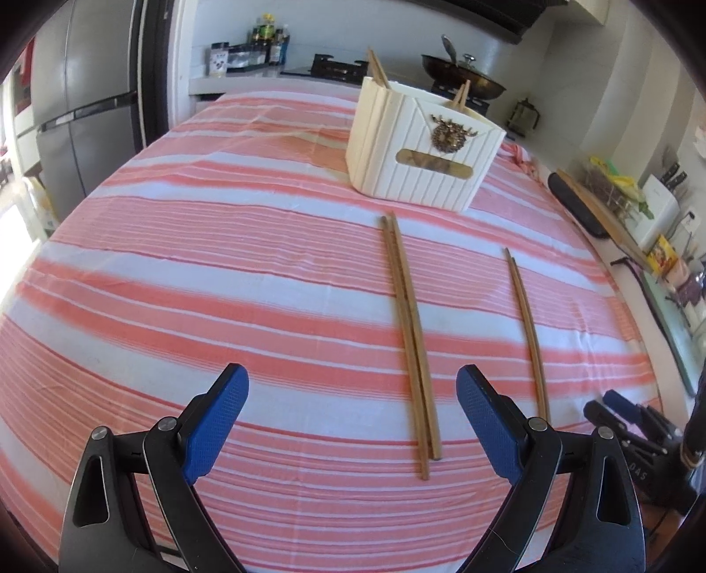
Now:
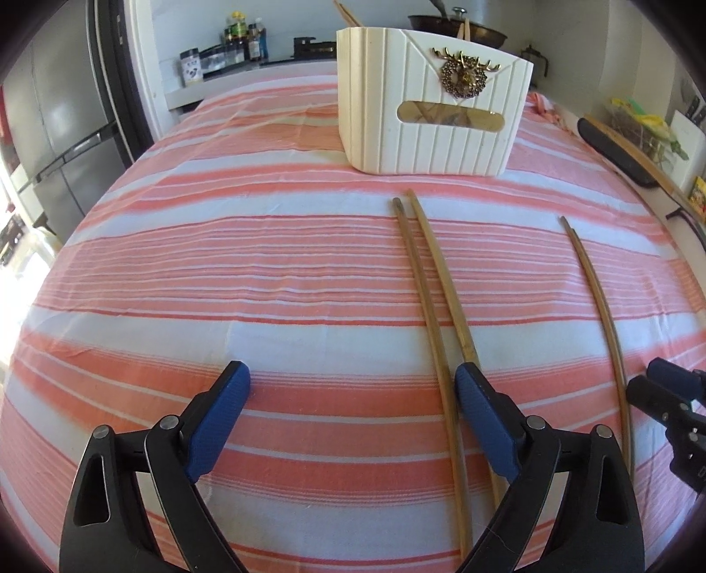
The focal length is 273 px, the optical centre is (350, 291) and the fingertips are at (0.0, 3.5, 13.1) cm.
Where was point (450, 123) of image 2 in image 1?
[432, 169]
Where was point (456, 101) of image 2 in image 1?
[439, 154]
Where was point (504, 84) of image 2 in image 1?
[478, 146]
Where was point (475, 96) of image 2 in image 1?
[454, 152]
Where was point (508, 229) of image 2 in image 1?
[459, 250]
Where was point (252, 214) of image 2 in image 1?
[278, 207]
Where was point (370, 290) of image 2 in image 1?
[359, 270]
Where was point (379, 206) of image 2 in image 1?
[370, 220]
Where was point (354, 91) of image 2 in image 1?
[368, 135]
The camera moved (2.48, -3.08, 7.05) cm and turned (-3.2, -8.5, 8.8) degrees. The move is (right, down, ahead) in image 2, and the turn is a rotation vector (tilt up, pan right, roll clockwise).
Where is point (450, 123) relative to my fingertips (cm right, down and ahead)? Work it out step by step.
Match in image 1: (432, 169)
Lens distortion: too large to triangulate
Depth ≈ 17.3 cm
Right of the camera ≈ 7.8 cm
Down from the camera ≈ -13.1 cm
Offset = (right, down, depth) − fingertips = (7.8, -13.1, 17.3) − (0.0, 3.5, 13.1) = (7.8, -16.6, 4.2) cm
Is that point where the fingertips would close? no
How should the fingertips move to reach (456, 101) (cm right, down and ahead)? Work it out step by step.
Match in image 1: (439, 154)
Lens distortion: too large to triangulate
Depth ≈ 15.7 cm
Right of the camera ≈ 7.9 cm
Down from the camera ≈ -14.3 cm
Offset = (right, down, depth) − fingertips = (7.9, -14.3, 15.7) − (0.0, 3.5, 13.1) = (7.9, -17.8, 2.6) cm
Is that point where the fingertips would close? no
